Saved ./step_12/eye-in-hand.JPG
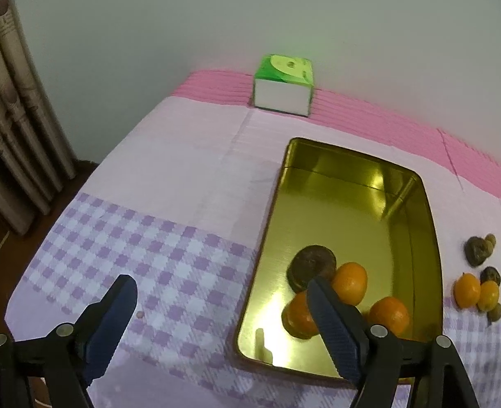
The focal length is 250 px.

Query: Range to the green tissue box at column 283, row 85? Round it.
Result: 0.36 m
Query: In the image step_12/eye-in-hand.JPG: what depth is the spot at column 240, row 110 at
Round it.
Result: 0.40 m
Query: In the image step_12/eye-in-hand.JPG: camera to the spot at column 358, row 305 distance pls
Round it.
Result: 0.21 m
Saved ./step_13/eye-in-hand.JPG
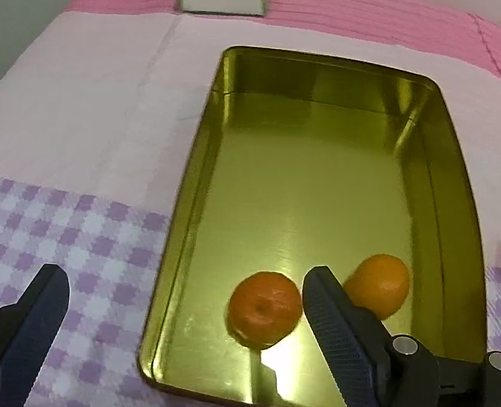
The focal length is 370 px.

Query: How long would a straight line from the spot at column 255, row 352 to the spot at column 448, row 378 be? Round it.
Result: 0.14 m
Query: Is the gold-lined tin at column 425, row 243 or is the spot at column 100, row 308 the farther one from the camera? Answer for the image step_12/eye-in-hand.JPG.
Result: the gold-lined tin at column 425, row 243
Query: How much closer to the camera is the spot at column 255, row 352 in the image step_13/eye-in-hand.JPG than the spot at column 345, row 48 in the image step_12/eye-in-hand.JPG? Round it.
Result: 0.20 m
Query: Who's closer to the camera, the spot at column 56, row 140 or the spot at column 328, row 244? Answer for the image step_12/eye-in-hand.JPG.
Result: the spot at column 328, row 244
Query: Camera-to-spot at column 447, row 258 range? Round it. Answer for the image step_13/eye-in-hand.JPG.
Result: 0.22 m
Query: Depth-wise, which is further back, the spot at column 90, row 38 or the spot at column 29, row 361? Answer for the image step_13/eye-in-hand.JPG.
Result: the spot at column 90, row 38
